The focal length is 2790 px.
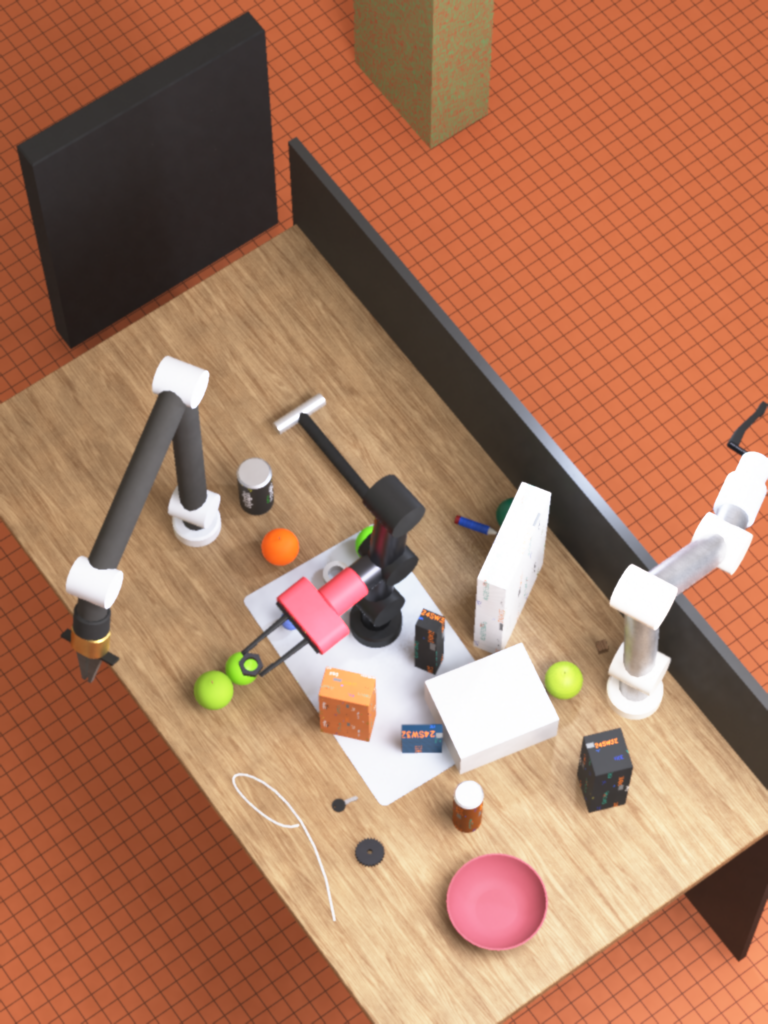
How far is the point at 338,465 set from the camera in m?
5.348

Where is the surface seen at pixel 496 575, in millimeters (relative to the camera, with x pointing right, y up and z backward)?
(199, -113, -4936)

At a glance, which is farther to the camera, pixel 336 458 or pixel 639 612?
pixel 336 458

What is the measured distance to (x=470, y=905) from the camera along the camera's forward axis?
4975 millimetres

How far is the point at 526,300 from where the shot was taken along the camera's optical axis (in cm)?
653.8

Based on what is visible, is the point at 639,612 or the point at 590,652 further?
the point at 590,652

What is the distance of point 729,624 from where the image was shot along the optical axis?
6168mm

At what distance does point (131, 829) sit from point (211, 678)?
0.960m

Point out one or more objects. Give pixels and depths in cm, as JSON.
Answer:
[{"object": "box", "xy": [491, 708], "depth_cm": 505.8}]

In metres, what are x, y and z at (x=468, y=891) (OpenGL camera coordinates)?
(0.151, -0.678, -4.980)

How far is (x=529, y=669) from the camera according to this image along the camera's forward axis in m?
5.092

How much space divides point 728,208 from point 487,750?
208.3 centimetres

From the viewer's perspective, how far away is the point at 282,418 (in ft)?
17.685

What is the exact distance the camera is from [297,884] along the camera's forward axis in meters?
4.999

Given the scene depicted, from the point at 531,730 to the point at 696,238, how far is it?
1946mm

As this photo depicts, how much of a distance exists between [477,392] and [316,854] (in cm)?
91.7

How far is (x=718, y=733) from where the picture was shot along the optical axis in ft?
16.814
